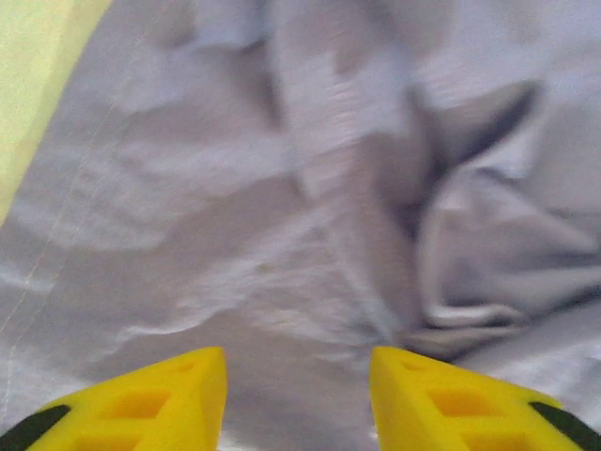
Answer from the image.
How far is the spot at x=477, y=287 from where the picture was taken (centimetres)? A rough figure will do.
approx. 14 cm
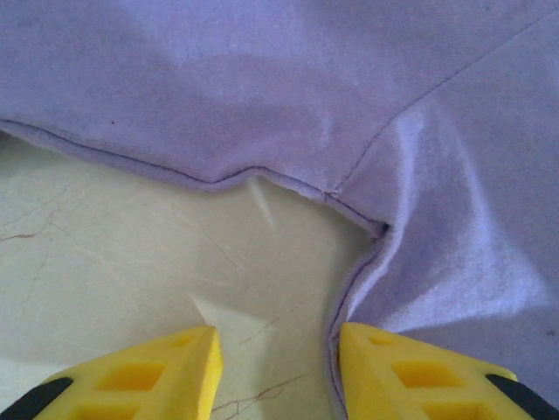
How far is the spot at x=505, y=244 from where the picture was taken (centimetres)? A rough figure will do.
approx. 10 cm
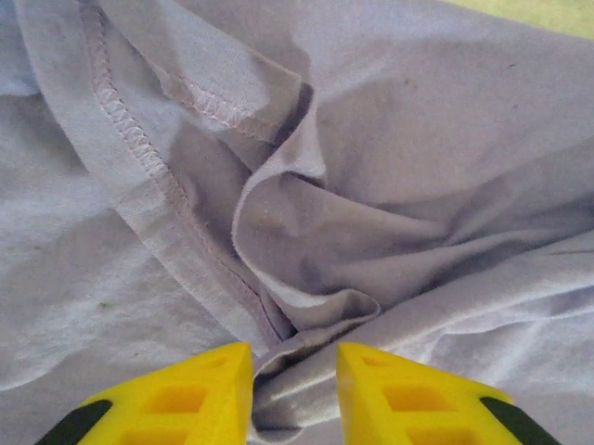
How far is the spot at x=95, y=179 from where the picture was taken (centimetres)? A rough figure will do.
approx. 12 cm
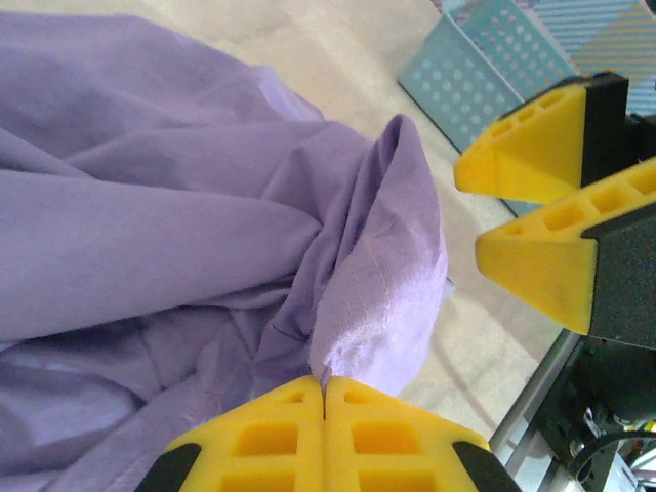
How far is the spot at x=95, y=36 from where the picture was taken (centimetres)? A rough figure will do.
approx. 20 cm
